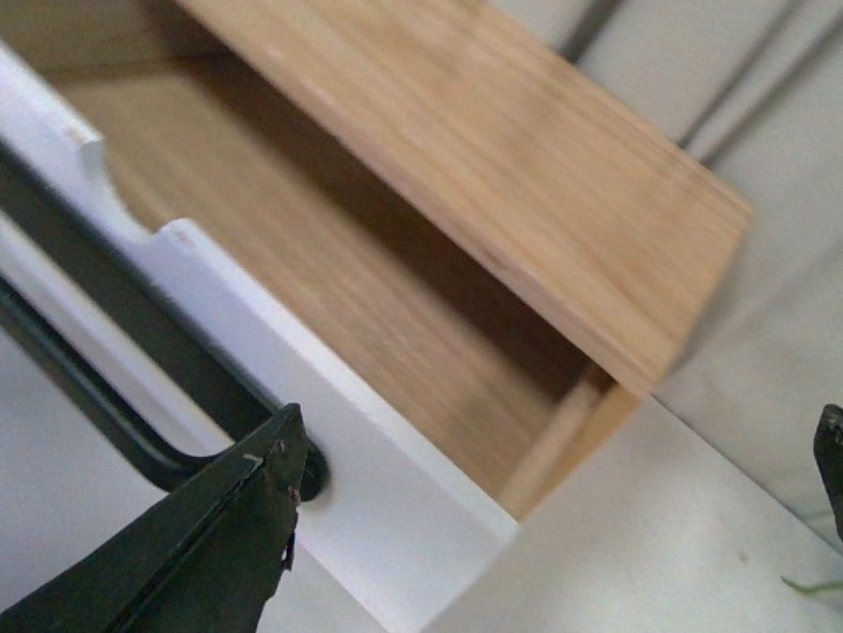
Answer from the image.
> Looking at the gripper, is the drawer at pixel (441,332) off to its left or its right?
left
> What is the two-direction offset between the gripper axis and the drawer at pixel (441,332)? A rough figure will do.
left by 0.04 metres; down by 0.12 metres
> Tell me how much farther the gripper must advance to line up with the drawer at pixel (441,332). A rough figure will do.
0.19 metres
